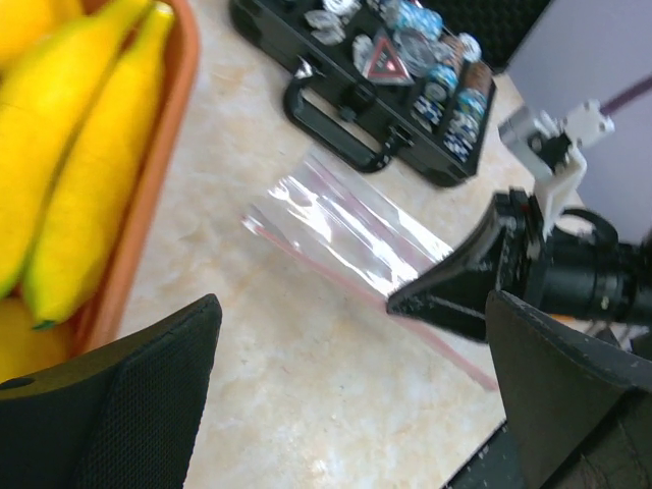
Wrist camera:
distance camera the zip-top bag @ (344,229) 46 cm
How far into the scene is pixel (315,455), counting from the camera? 36 cm
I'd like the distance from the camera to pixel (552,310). 28 cm
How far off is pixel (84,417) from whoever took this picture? 8 cm
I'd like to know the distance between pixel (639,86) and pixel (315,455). 74 cm
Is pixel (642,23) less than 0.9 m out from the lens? yes
